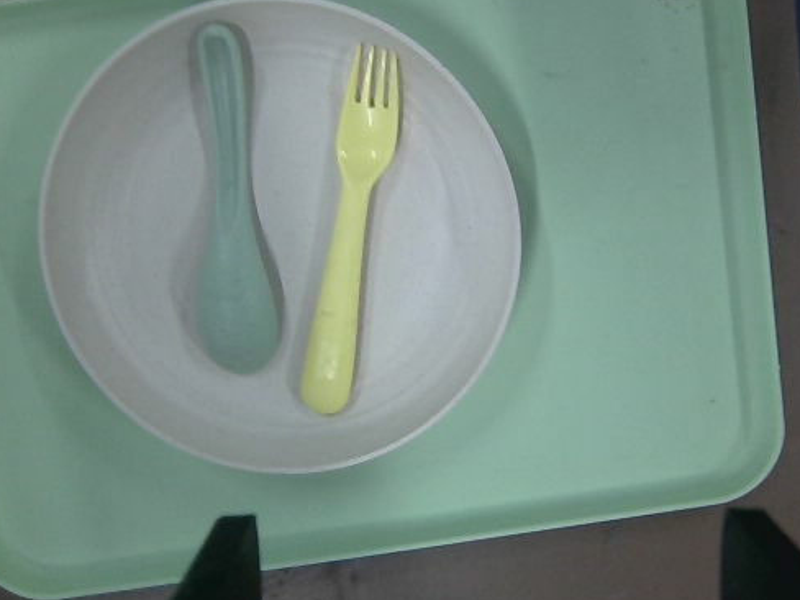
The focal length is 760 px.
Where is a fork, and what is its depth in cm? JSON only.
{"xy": [369, 120], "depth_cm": 32.0}
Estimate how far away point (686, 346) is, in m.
0.347
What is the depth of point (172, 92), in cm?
32.1
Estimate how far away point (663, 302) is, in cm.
34.4
